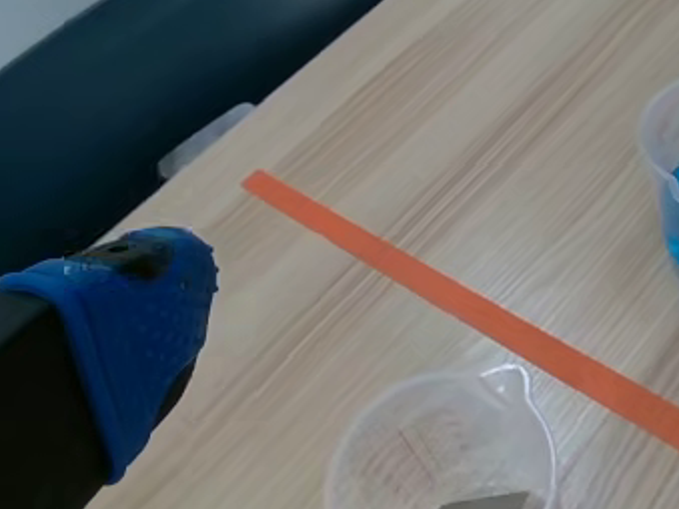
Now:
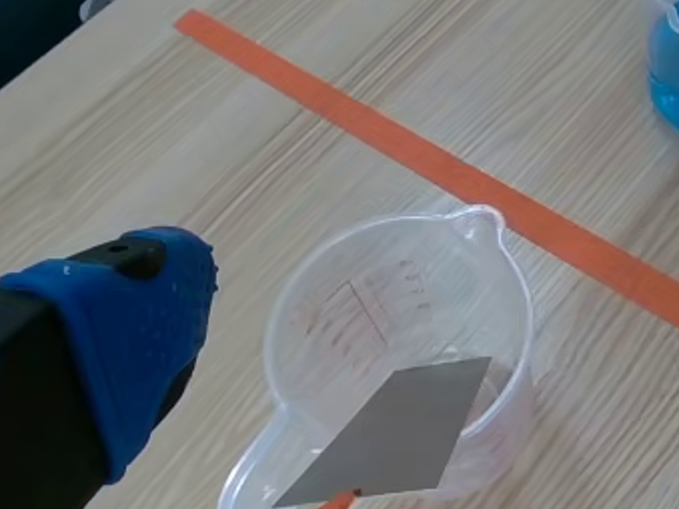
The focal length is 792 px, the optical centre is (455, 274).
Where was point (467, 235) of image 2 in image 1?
[498, 389]
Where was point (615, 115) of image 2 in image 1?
[636, 260]
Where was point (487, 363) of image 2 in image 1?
[525, 497]
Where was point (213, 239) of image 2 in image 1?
[278, 382]
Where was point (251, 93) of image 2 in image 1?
[310, 246]
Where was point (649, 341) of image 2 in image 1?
[672, 474]
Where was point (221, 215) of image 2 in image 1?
[284, 360]
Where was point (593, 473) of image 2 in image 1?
out of view
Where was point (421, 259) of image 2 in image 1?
[461, 409]
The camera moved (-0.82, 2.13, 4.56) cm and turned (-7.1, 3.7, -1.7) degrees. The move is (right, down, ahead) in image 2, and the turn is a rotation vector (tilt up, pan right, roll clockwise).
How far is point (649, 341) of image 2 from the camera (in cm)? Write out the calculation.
Same point in image 1: (672, 474)
Lens distortion: small
Without the rotation = (672, 474) rotated by (7.1, -3.7, 1.7) degrees = (609, 375)
Disparity in x = 609 - 649 = -40 px
Pixels from centre = 609 - 455 = 154 px
Depth = (focal length * move right - pixels from centre * move ahead) / disparity = (792 * (-0.82) - 154 * 4.56) / (-40) = (-649.44 - 702.24) / (-40) = -1351.68 / (-40) = 33.8 cm
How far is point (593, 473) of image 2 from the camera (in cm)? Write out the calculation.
Same point in image 1: out of view, so can't triangulate
Estimated depth ≈ 31.2 cm
